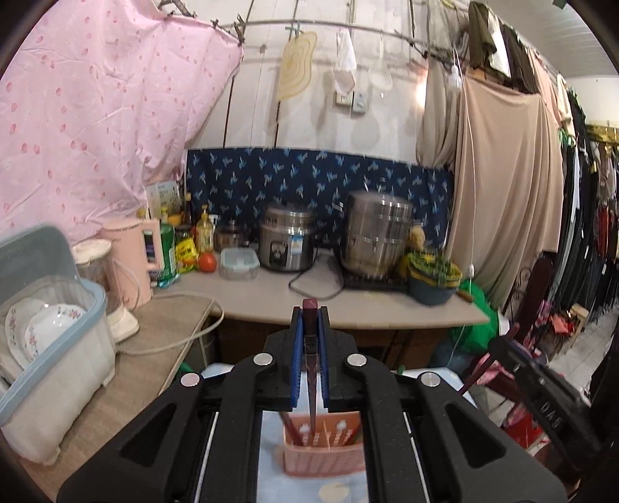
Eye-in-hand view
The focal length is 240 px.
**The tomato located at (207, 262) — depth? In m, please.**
Around 0.892 m

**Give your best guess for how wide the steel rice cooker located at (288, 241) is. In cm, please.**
Around 21.8 cm

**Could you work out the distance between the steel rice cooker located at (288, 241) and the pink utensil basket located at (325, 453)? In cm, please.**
Around 77.3 cm

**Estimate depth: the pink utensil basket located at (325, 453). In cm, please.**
Around 23.3 cm

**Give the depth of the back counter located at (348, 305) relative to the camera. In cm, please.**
Around 81.0 cm

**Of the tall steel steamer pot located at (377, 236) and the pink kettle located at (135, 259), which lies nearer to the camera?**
The pink kettle

